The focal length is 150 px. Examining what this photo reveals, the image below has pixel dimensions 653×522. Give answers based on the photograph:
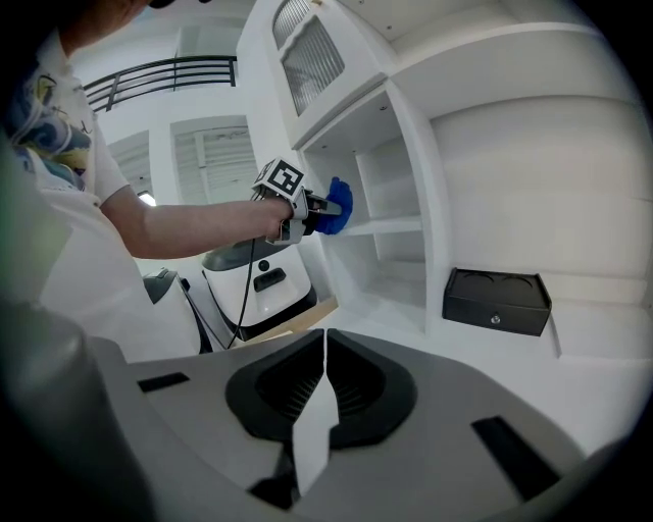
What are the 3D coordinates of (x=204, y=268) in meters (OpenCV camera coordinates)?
(-0.625, 0.054, 0.662)

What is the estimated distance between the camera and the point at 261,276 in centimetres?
68.2

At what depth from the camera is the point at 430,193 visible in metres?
0.209

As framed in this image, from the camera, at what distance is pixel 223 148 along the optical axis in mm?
1744

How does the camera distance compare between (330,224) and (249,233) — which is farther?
(330,224)

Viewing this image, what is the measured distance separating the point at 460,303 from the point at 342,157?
0.516m

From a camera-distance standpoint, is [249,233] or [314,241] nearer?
[249,233]

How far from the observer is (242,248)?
2.122 feet

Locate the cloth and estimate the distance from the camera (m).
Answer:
(344, 195), 0.358 m

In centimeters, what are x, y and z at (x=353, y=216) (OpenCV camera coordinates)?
(8.2, -13.3, 48.4)

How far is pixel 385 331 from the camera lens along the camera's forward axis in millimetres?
342

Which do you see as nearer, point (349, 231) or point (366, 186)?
point (349, 231)

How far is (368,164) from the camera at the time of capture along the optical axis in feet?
1.558

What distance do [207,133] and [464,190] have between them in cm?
254.2

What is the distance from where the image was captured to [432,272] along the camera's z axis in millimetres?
236

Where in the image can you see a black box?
(497, 300)

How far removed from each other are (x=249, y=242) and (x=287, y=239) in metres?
0.461

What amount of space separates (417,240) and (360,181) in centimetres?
27.5

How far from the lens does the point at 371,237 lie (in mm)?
554
